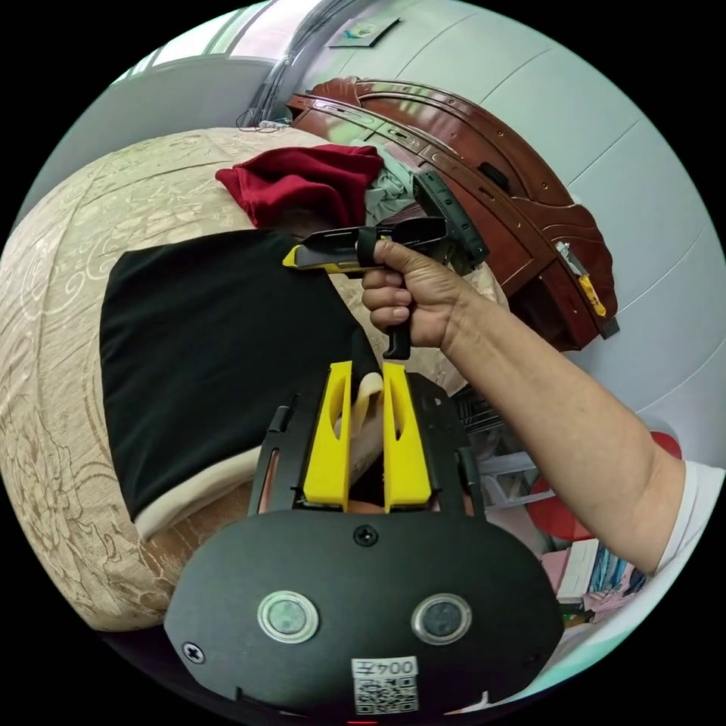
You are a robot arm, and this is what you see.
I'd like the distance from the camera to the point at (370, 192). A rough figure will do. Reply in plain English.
Estimated at 16 in.
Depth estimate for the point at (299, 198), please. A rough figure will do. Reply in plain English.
It's about 13 in away.
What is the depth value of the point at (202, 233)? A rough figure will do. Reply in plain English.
That's 11 in.
